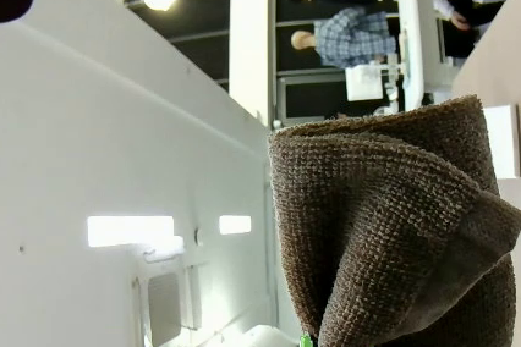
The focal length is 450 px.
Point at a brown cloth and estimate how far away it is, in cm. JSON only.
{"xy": [395, 222], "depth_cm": 11.4}
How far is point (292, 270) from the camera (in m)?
0.133
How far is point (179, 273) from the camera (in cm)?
340.0
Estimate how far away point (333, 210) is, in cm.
12.2
